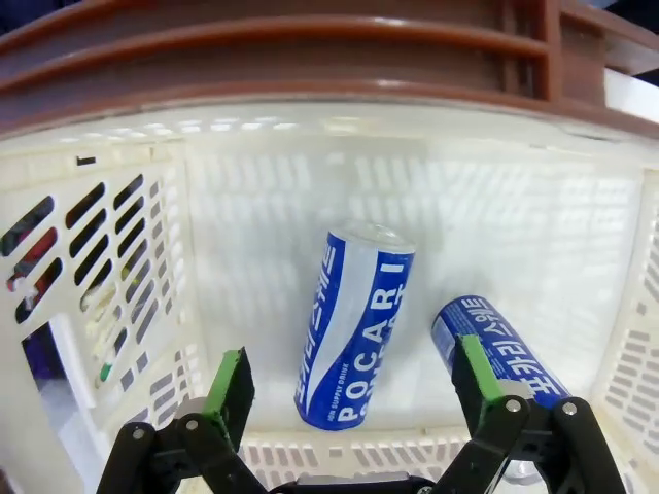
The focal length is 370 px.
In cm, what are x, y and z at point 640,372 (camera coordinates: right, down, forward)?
(26.1, 10.0, 22.3)

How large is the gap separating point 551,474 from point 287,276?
20.0 centimetres

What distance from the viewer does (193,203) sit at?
237 mm

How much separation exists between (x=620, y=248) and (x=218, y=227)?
1.035 ft

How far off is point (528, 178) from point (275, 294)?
195 millimetres

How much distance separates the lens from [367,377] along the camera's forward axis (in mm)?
220

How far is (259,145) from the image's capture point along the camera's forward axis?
0.227 m

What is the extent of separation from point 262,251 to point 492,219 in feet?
0.521

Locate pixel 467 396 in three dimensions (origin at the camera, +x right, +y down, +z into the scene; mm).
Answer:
(47, 49, 114)

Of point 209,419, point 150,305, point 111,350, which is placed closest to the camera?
point 209,419

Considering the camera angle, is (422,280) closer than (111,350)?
No

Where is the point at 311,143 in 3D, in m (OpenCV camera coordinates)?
(-0.012, -0.068, 0.227)

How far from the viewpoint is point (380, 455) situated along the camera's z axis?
0.892 ft

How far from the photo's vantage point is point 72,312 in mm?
124

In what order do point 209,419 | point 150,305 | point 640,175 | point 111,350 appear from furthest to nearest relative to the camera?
point 640,175 > point 150,305 > point 111,350 > point 209,419

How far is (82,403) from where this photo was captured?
124 millimetres

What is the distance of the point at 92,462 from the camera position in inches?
4.76

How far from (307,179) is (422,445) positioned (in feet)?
0.765

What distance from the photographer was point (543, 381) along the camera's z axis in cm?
15.4

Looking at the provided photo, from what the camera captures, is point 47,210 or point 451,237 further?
point 451,237

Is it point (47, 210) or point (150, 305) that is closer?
point (47, 210)

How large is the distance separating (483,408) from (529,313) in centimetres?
19.8

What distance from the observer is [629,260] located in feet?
0.808
